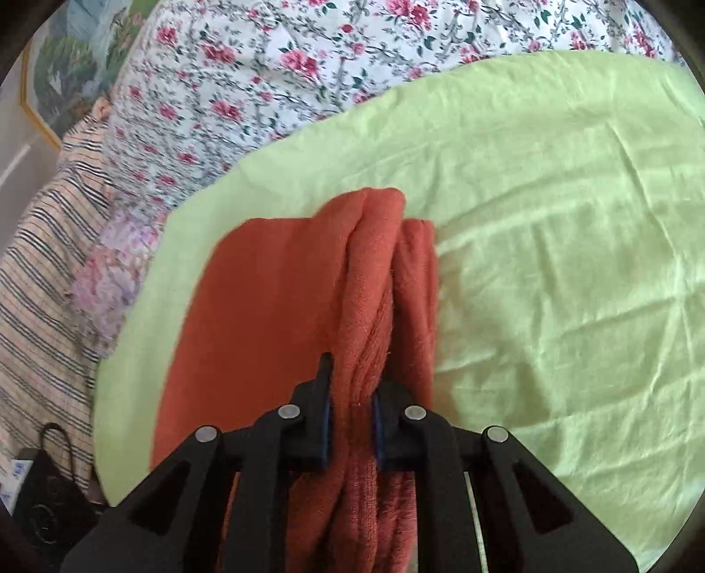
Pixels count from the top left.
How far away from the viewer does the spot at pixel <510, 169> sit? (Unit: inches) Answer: Approximately 6in
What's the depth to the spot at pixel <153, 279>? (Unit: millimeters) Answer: Approximately 498mm
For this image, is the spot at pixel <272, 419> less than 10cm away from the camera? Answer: Yes
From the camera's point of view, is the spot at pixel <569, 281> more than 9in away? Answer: No
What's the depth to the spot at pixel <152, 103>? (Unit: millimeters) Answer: Approximately 286mm
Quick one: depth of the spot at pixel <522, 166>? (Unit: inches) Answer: Approximately 6in
